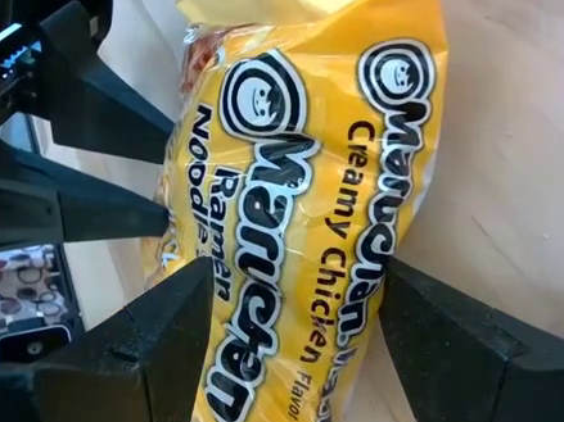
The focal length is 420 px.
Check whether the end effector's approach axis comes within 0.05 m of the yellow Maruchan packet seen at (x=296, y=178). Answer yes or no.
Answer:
yes
